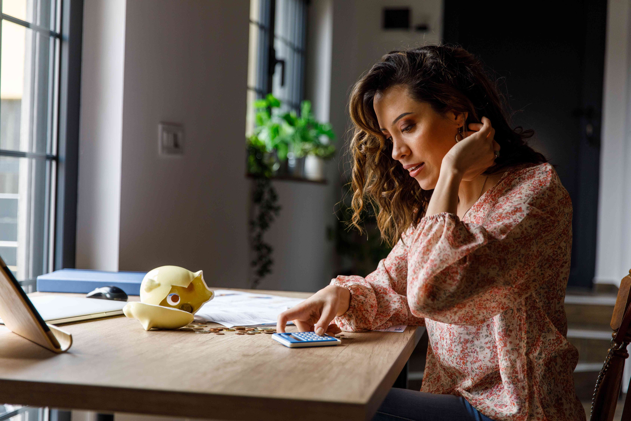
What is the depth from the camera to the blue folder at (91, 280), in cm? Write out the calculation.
Edge pixels: (36, 279), (140, 283)
Actual size across the view ≈ 26.1 cm
Size in pixels = √((140 − 36)² + (283 − 279)²) = 104 px
Focal length ≈ 550 px
Depth = focal length × actual size / size in pixels = 550 × 26.1 / 104 = 138.0 cm
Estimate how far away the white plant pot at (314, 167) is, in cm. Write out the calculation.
Edge pixels: (314, 155), (314, 180)
Actual size across the view ≈ 17.7 cm
Size in pixels = 180 − 155 = 25 px
Depth = focal length × actual size / size in pixels = 550 × 17.7 / 25 = 389.4 cm
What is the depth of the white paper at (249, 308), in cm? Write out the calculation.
Edge pixels: (195, 317), (303, 299)
Actual size across the view ≈ 24.9 cm
Size in pixels = √((303 − 195)² + (317 − 299)²) = 109 px
Depth = focal length × actual size / size in pixels = 550 × 24.9 / 109 = 125.6 cm
